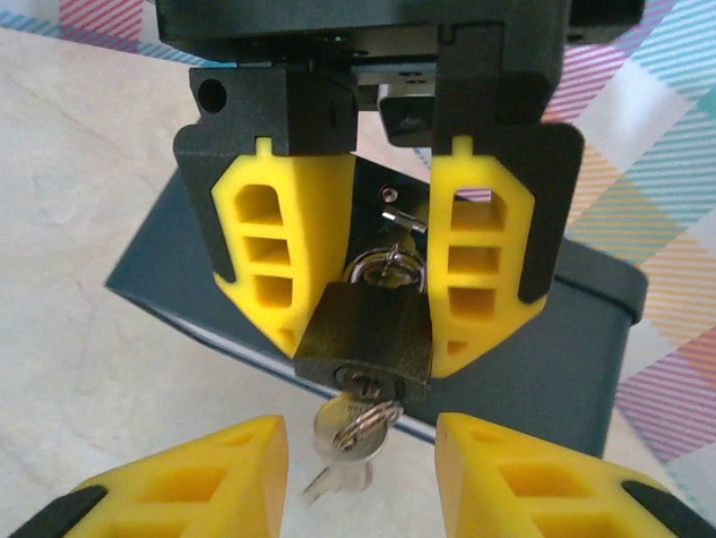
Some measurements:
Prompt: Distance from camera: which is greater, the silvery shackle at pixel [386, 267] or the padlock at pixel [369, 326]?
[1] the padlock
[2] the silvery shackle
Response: [2] the silvery shackle

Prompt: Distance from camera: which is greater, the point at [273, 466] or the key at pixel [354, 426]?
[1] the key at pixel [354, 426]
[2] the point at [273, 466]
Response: [1] the key at pixel [354, 426]

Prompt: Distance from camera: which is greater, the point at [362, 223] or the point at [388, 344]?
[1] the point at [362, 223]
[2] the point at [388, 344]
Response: [1] the point at [362, 223]

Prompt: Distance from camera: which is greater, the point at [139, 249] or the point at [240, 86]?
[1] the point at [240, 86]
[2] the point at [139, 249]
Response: [2] the point at [139, 249]

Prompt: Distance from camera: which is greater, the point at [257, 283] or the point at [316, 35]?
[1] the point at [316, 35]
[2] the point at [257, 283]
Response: [2] the point at [257, 283]

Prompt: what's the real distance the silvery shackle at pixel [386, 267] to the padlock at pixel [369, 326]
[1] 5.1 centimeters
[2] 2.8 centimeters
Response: [2] 2.8 centimeters

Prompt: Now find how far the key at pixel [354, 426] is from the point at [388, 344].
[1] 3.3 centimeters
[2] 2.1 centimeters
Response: [2] 2.1 centimeters

